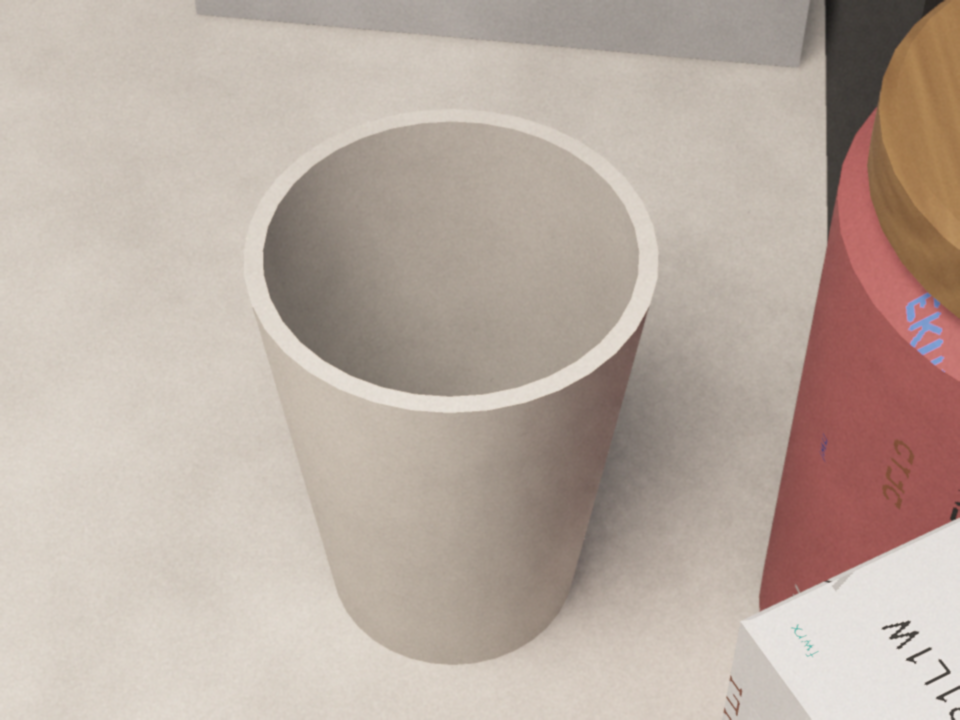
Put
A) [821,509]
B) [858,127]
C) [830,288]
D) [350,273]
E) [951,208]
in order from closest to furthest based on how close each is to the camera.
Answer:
[951,208], [830,288], [821,509], [350,273], [858,127]

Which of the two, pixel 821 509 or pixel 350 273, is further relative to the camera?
pixel 350 273

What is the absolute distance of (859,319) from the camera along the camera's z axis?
0.951ft

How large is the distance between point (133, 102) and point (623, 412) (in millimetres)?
142

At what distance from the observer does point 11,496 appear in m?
0.398

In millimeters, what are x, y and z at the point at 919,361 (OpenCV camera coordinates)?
(60, 0, 279)

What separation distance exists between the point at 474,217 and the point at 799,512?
76 millimetres

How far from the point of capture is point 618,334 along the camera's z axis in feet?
1.023

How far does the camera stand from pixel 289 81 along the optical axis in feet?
1.559

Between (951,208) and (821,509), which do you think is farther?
(821,509)

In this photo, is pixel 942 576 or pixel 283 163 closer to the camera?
pixel 942 576

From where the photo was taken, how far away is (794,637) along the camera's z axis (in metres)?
0.207

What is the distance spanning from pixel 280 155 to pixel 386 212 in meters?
0.113

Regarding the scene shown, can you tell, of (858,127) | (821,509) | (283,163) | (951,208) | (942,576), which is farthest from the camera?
(283,163)

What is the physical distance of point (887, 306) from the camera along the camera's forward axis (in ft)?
0.925

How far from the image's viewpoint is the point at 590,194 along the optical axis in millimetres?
338

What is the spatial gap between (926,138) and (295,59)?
0.233m

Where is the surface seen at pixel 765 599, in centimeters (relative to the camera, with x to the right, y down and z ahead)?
(5.1, 4.3, 36.6)

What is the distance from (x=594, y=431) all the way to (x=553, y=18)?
17.6 centimetres

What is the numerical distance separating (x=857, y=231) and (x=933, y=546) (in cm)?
8.5

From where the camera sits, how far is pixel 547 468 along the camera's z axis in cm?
32.3

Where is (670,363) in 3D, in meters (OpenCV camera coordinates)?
(0.039, 0.001, 0.421)

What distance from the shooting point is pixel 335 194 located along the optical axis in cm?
34.3
